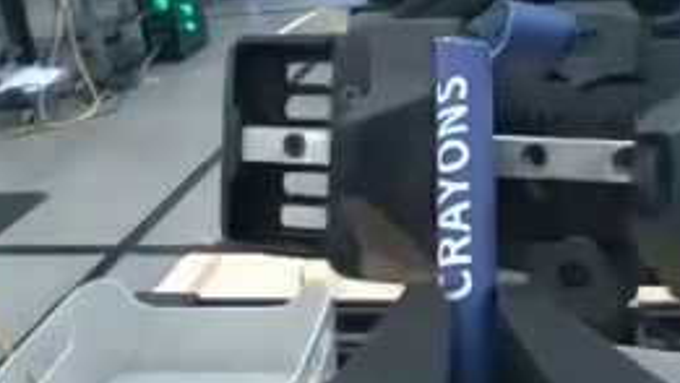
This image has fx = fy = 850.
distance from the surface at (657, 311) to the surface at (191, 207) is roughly 2.59m
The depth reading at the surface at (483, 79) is 0.10m.
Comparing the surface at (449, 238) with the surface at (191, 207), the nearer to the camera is the surface at (449, 238).
